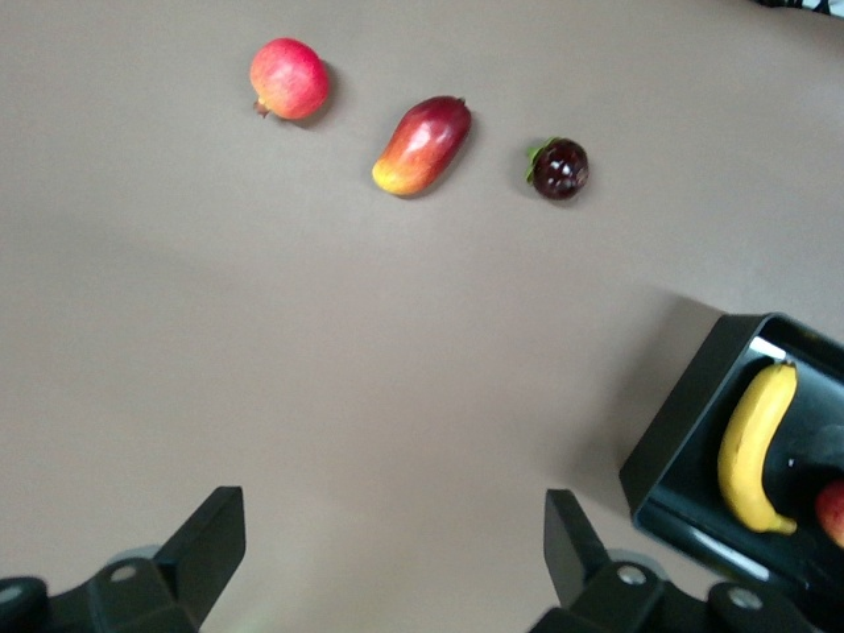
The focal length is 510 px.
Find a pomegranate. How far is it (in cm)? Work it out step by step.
Pixel: (288, 78)
Edge pixels: (254, 88), (327, 70)
Apparent size = sqrt((327 - 254)^2 + (88 - 70)^2) = 75 px
Actual size: about 7.9 cm
Depth = focal length * actual size / apparent size = 510 * 7.9 / 75 = 53.7 cm
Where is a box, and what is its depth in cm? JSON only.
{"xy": [686, 425], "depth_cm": 49.3}
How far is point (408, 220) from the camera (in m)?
0.588
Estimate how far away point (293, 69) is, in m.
0.520
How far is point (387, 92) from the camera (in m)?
0.575
